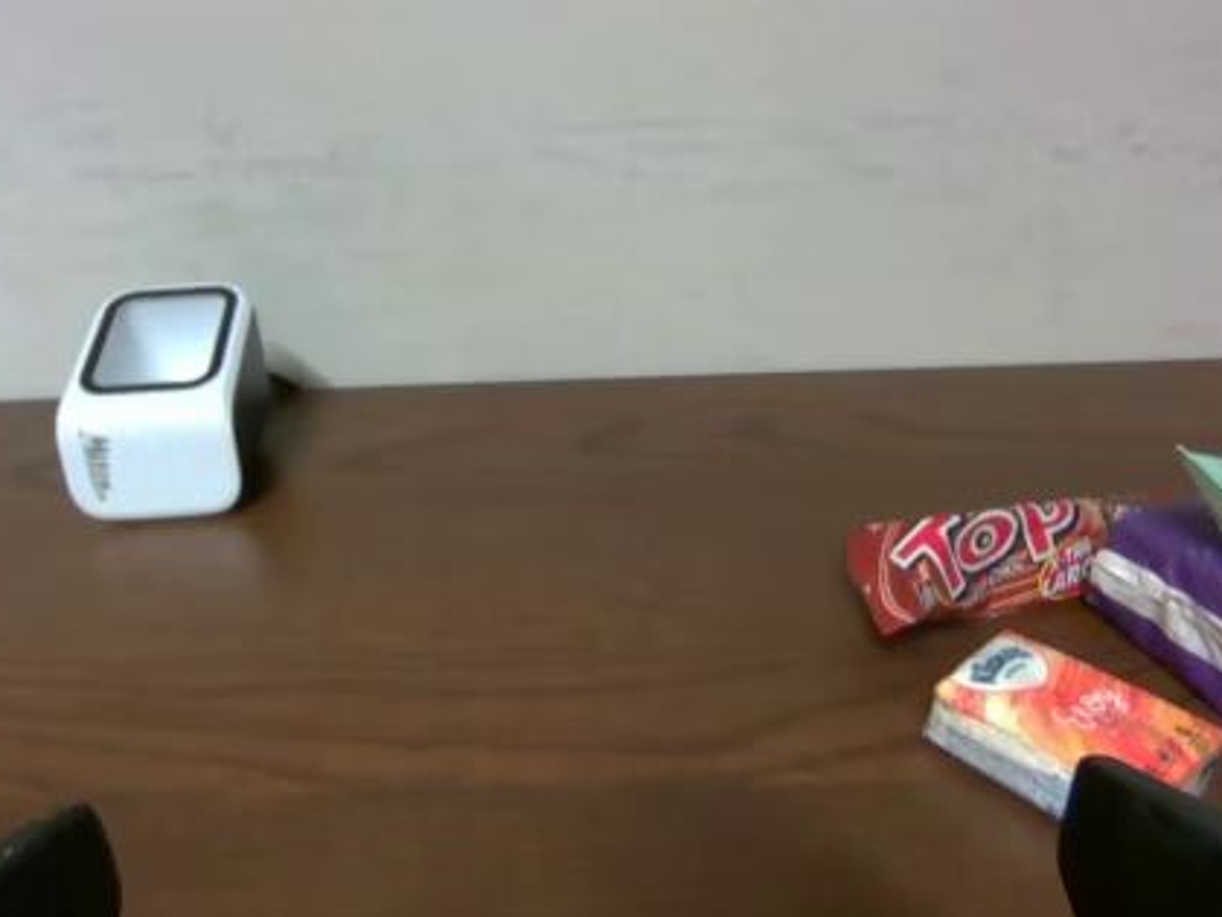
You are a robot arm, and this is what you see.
how long the orange-red chocolate snack wrapper at column 947, row 566 in real life
Report lengths in inches.
4 inches

Distance from camera: which is greater, the small orange packet at column 1028, row 711 or the orange-red chocolate snack wrapper at column 947, row 566?
the orange-red chocolate snack wrapper

